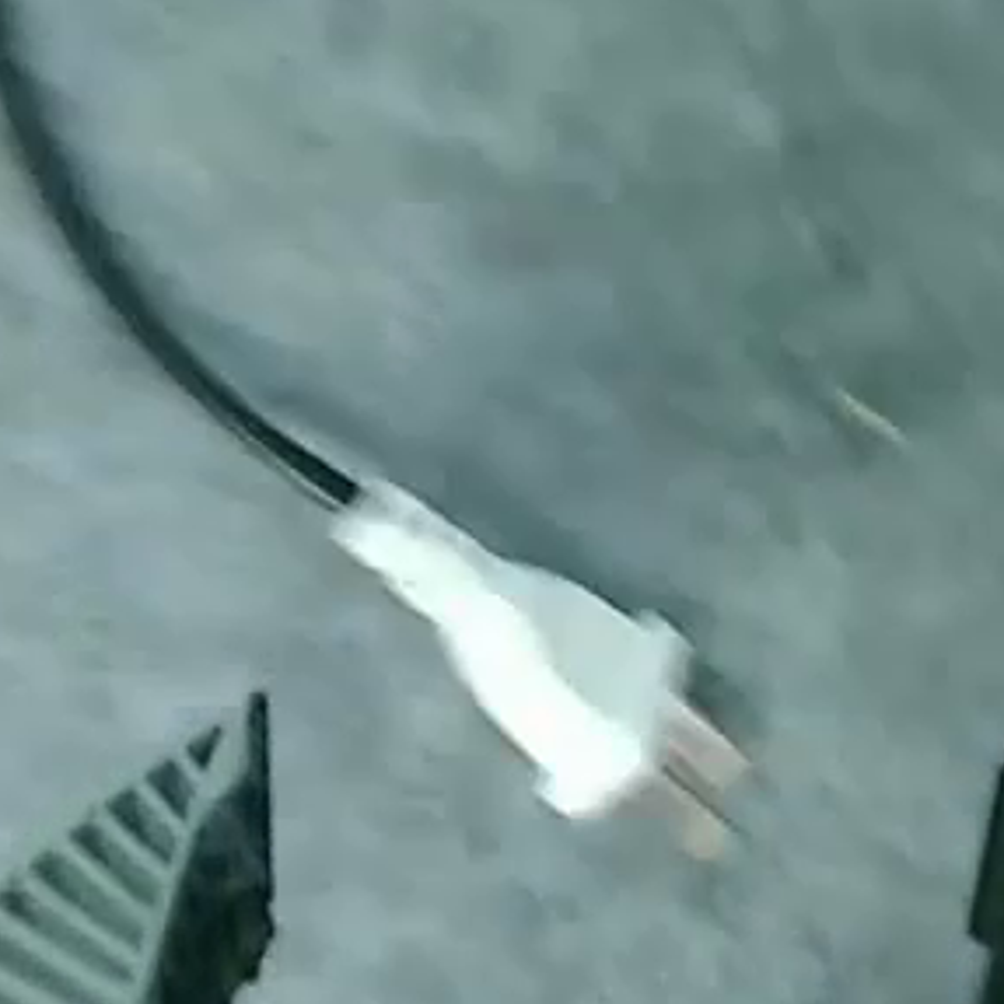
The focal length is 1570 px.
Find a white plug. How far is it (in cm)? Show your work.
Pixel: (578, 676)
Edges: (489, 712), (617, 609)
Span in the image = √((617 − 489)² + (712 − 609)²) = 164 px
Physical span ≈ 1.8 cm
Distance = focal length × physical span / span in the image = 1570 × 1.8 / 164 = 17.2 cm
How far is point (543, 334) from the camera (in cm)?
17.1
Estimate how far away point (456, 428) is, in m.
0.17
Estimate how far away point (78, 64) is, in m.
0.16
